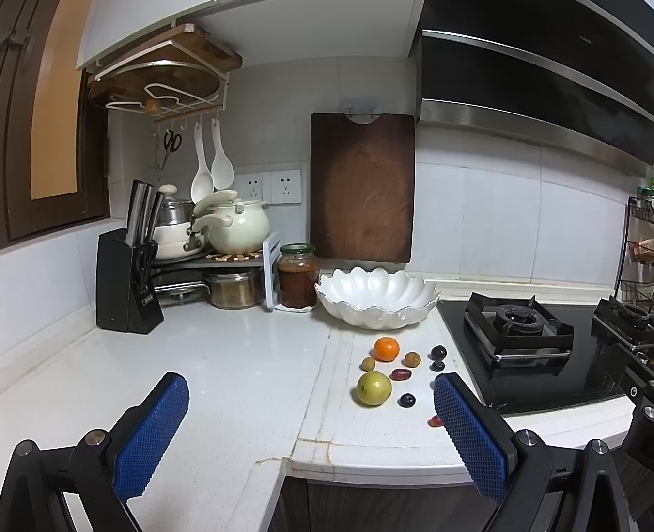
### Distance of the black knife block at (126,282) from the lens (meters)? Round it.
That's 0.52 meters.

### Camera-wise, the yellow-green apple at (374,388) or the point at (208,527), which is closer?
The point at (208,527) is nearer the lens.

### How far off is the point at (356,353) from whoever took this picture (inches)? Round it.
Depth: 20 inches.

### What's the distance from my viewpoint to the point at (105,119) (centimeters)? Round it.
The depth is 62 centimeters.

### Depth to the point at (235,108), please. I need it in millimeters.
It's about 745 millimeters away.

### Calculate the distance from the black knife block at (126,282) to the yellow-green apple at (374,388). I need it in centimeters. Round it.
53 centimeters

